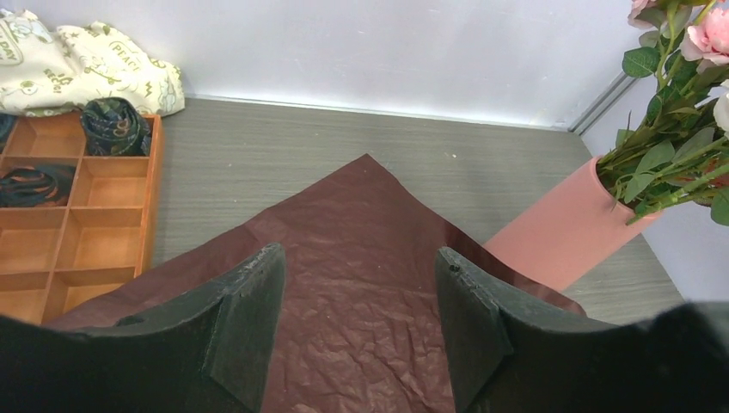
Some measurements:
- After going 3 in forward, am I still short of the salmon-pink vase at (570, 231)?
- yes
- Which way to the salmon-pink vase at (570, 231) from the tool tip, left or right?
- right
